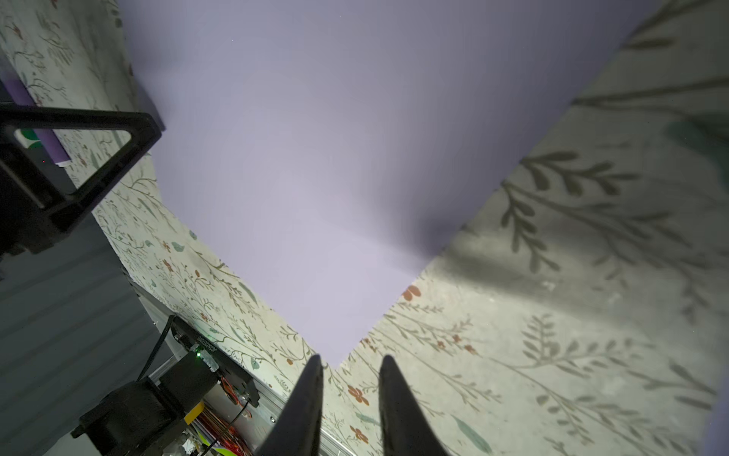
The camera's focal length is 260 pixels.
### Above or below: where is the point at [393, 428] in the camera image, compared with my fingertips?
below

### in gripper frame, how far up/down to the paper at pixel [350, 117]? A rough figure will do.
up: 8 centimeters

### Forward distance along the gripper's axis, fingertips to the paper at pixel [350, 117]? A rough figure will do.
about 4 centimeters

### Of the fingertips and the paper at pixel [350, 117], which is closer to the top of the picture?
the paper at pixel [350, 117]

